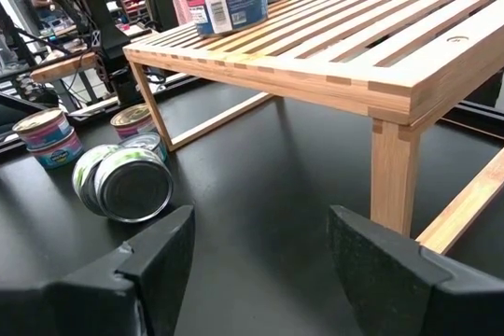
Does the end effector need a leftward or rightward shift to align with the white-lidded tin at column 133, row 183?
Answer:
left
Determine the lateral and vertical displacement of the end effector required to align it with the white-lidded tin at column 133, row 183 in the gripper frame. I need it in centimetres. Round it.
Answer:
left by 12, down by 8
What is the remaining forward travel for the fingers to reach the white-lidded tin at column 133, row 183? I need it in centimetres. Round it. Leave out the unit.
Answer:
21
